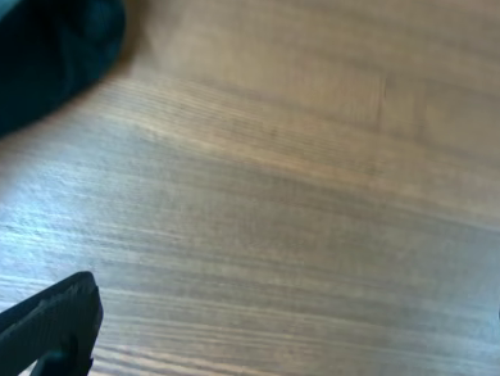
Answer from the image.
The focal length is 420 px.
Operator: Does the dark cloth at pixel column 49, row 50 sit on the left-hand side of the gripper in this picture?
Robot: Yes.
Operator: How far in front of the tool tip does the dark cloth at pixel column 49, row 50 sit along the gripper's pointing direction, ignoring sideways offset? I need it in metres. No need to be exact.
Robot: 0.17 m.
